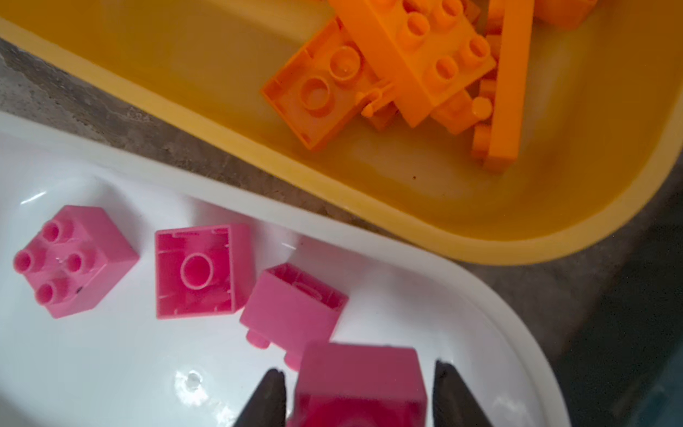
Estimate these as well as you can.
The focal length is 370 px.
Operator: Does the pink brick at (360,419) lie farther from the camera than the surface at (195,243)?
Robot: No.
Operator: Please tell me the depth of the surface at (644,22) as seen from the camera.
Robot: Estimated at 11.0cm.
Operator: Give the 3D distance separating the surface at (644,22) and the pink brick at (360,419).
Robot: Roughly 13.9cm in a straight line.
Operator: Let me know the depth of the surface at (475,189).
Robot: I'd estimate 15.0cm.
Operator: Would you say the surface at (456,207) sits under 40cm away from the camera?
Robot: Yes.
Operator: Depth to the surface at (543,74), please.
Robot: The camera is 14.8cm from the surface at (543,74).
